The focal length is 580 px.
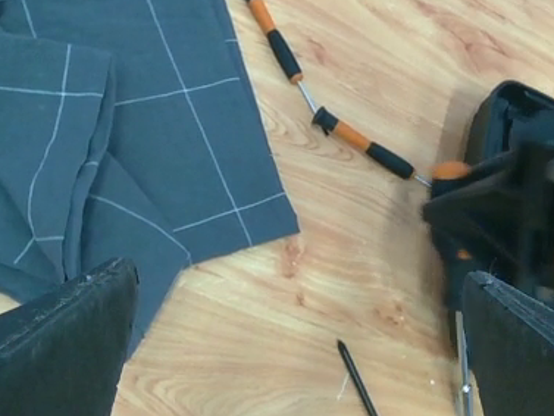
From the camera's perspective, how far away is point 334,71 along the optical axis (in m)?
0.483

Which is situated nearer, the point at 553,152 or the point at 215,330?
the point at 553,152

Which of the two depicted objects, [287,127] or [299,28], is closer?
[287,127]

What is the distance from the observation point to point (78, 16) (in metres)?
0.417

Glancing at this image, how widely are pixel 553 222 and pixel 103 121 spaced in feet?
0.854

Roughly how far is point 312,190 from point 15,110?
0.211 metres

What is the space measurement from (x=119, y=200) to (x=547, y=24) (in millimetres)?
480

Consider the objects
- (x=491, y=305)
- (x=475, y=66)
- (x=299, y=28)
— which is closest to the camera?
(x=491, y=305)

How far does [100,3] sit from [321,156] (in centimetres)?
19.9

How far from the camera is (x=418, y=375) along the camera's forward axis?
41.7cm

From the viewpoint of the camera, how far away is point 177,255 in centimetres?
36.7

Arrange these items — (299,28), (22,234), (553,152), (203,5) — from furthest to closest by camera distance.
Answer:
(299,28)
(203,5)
(22,234)
(553,152)

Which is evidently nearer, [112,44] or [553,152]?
[553,152]

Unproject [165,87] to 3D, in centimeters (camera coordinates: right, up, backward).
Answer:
(-8.1, 8.8, -42.1)

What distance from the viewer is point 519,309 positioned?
11.2 cm

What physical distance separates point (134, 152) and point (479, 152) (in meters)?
0.270

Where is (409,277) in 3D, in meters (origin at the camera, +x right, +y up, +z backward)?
(0.103, -0.053, -0.442)

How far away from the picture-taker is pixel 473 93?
523 mm

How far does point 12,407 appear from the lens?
0.089 meters

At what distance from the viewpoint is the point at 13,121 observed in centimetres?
34.6

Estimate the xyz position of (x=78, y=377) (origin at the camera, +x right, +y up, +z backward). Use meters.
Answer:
(-0.039, -0.033, -0.114)

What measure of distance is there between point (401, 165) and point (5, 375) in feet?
1.317

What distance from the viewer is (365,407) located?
1.304 feet
